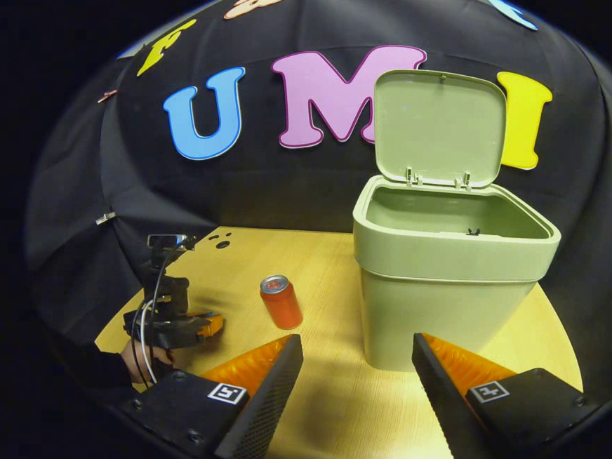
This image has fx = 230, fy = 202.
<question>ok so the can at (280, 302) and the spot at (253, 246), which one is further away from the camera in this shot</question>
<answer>the spot at (253, 246)</answer>
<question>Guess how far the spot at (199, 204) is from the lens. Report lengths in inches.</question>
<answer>Somewhere near 31.9 in.</answer>
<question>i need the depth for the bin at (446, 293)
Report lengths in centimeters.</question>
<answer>15.1 cm or so.</answer>
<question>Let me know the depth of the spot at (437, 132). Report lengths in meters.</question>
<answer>That's 0.238 m.</answer>
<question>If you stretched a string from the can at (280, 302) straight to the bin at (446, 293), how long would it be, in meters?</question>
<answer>0.271 m or so.</answer>
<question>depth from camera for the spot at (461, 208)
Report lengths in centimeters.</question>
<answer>The depth is 28.3 cm.</answer>
